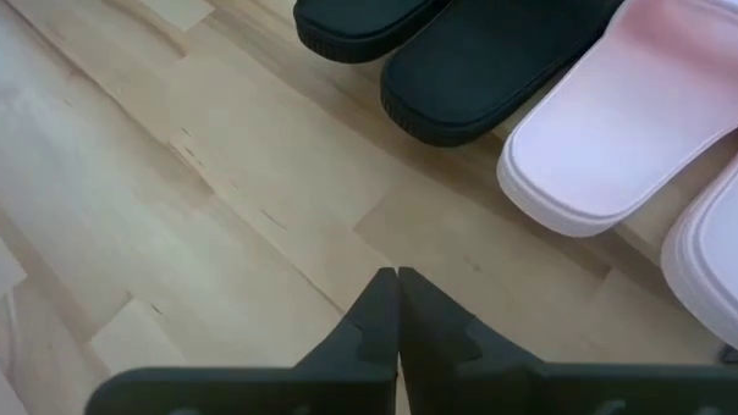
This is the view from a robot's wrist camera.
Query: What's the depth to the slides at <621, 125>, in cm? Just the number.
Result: 22.3
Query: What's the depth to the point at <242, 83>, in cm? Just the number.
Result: 35.5
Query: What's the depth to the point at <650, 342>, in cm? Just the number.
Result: 24.1
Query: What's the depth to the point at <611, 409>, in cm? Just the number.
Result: 3.6
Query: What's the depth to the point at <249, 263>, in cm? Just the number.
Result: 28.3
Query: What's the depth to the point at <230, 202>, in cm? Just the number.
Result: 30.5
